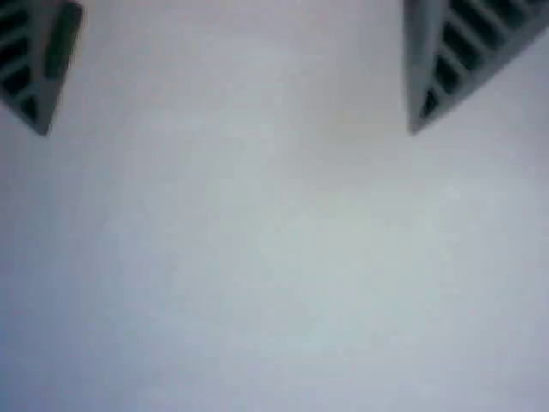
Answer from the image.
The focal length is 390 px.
- The spot at (59, 341) and the spot at (312, 110): which is further from the camera?
A. the spot at (59, 341)
B. the spot at (312, 110)
- B
- From where the camera stands, is the spot at (212, 299) or the spot at (200, 85) closer?
A. the spot at (212, 299)
B. the spot at (200, 85)
- A
- The spot at (143, 130): more than 12 cm from the lens or not?
A. Yes
B. No
- A
- I need the actual distance from the spot at (227, 355) to the spot at (312, 110), not the on-screen one.
A. 2.6 cm
B. 5.7 cm
C. 12.3 cm
D. 26.5 cm
- C
- Guess how far the spot at (492, 197) is from the lens.
A. 34.3 cm
B. 20.6 cm
- B
